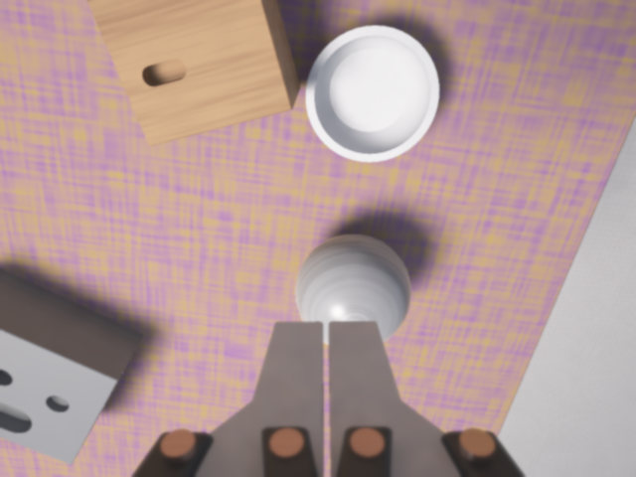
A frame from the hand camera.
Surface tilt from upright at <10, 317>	0 deg
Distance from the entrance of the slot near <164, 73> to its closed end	0.8cm
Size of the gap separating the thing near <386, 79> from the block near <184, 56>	0.4cm
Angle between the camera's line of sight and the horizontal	63 deg
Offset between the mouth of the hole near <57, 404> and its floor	0.6cm
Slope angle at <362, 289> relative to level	36 deg
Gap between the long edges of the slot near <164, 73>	0.9cm
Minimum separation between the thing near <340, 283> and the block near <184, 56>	7.9cm
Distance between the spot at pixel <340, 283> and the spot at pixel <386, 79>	11.0cm
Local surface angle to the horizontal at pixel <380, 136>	53 deg
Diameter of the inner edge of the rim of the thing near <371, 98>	5.8cm
